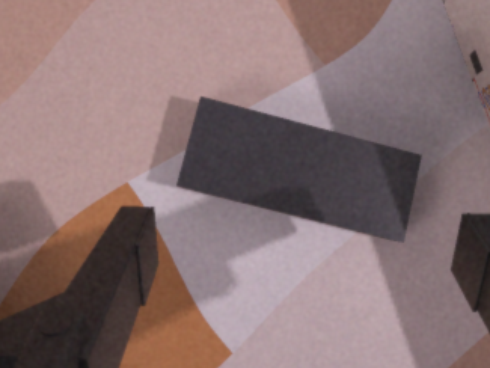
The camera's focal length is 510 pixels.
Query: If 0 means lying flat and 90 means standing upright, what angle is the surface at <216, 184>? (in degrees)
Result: 1°
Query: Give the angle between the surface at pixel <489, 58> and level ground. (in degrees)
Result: 72°
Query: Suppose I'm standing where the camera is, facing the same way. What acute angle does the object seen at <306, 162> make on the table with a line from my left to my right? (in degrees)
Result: 14°
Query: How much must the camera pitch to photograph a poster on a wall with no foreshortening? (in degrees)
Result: 85°
